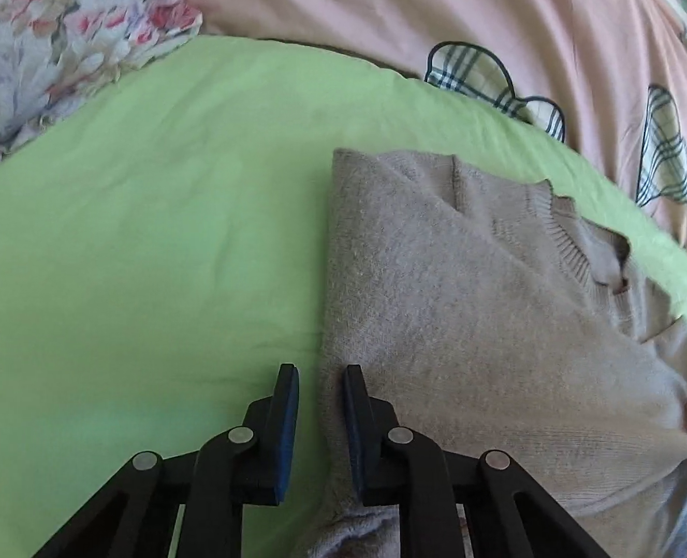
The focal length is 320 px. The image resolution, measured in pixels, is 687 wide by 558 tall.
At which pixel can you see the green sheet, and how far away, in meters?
[118,256], 0.123 meters

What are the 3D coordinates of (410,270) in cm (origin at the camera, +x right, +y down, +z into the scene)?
(3.0, -0.4, 14.1)

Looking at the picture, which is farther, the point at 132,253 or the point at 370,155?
the point at 370,155

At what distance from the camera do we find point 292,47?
0.255 metres

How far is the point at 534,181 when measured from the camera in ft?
0.844

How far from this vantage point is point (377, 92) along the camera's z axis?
0.806 ft

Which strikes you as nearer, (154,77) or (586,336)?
(586,336)

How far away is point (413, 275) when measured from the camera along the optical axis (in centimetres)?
14.1

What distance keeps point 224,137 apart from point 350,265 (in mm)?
118

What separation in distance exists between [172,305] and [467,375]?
0.129m

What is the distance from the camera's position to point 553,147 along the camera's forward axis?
0.295m

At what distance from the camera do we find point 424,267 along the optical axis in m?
0.145

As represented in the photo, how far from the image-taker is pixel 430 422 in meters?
0.114

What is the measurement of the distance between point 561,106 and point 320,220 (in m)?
0.348

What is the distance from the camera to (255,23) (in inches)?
9.76

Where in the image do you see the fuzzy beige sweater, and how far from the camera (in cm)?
(455, 307), 14.3 cm

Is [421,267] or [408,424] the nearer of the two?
[408,424]

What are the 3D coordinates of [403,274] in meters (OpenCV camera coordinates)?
(0.026, -0.002, 0.140)

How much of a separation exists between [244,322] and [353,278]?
0.160 ft
